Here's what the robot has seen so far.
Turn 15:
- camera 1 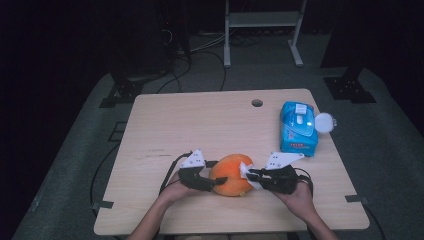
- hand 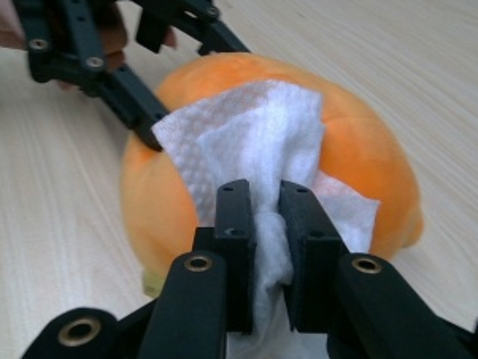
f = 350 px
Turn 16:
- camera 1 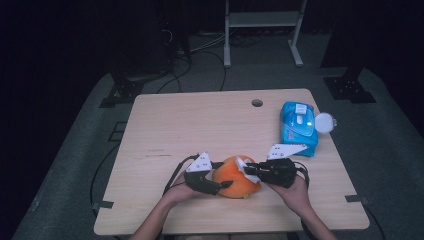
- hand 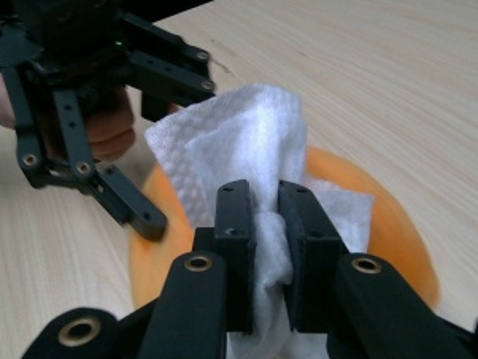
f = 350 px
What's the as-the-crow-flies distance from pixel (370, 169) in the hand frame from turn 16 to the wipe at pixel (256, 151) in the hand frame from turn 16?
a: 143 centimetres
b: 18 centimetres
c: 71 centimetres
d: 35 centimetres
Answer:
b
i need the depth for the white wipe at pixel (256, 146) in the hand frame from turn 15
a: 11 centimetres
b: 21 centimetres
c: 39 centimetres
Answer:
a
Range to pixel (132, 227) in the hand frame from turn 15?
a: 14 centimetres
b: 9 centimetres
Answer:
a
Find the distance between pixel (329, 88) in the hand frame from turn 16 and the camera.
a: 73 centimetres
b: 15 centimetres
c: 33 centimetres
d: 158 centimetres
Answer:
c
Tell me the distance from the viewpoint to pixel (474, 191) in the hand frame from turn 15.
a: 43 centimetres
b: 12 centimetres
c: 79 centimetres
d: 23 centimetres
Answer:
d
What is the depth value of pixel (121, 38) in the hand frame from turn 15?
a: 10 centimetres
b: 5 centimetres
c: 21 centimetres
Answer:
c
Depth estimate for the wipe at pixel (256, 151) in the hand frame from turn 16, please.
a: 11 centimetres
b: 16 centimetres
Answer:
a
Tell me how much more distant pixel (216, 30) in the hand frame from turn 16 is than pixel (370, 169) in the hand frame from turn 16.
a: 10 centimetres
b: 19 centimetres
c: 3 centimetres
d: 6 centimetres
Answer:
b
